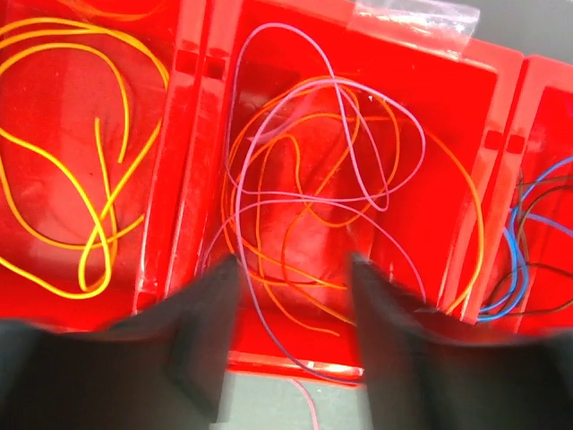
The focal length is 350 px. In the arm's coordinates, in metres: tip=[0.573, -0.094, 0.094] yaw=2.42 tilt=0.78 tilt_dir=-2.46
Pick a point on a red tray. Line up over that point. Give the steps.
Red tray: at (460, 98)
Spot straight below the gripper: (278, 236)
Error right in the picture ≈ 0.074 m
Error up in the picture ≈ 0.069 m
Picture right, in the arm's axes = (cos(yaw), sin(yaw)) = (cos(2.42), sin(2.42)) = (-0.751, 0.661)
Picture up, in the arm's axes = (-sin(yaw), cos(yaw)) = (-0.661, -0.751)
Move = error right × picture right + error up × picture up = 0.074 × (-0.751, 0.661) + 0.069 × (-0.661, -0.751) = (-0.101, -0.003) m
New position = tip + move = (0.573, -0.094) + (-0.101, -0.003) = (0.472, -0.097) m
Distance to move = √((-0.101)² + (-0.003)²) = 0.101 m
Lined up to begin with (within 0.02 m)? 0.101 ≥ 0.02, so no
